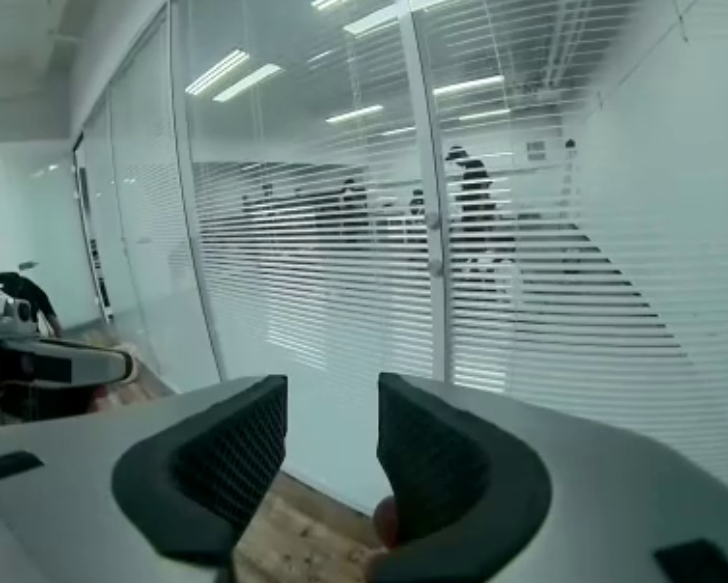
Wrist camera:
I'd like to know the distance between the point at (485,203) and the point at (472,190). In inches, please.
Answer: approximately 1.6 inches
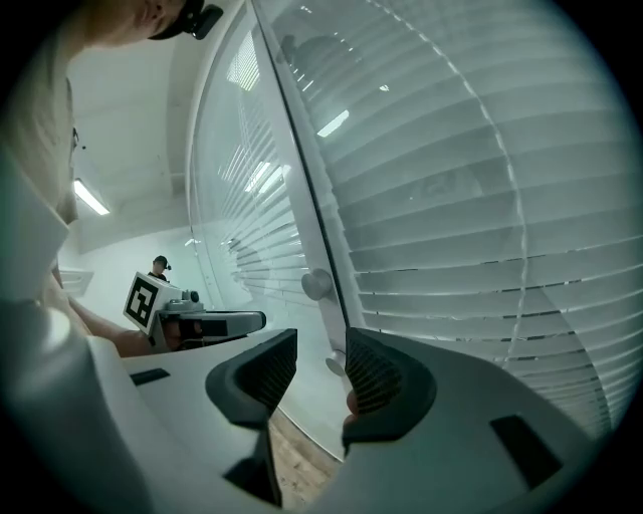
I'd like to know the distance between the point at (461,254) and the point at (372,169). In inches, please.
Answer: approximately 3.9 inches
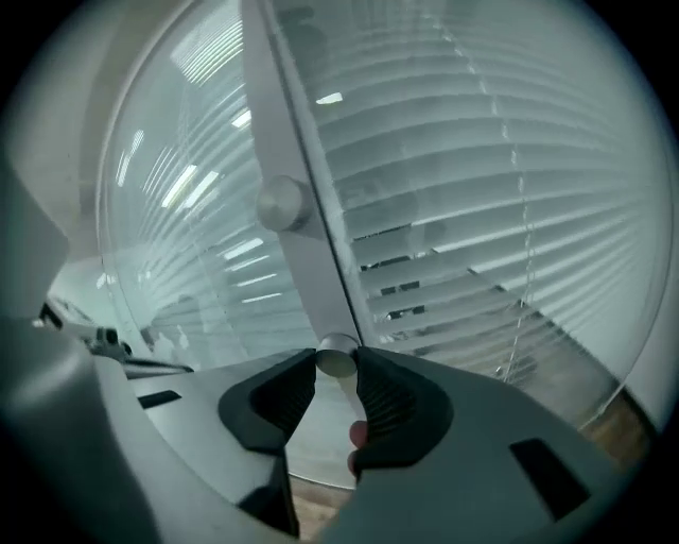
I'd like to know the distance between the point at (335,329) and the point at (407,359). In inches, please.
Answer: approximately 2.0 inches
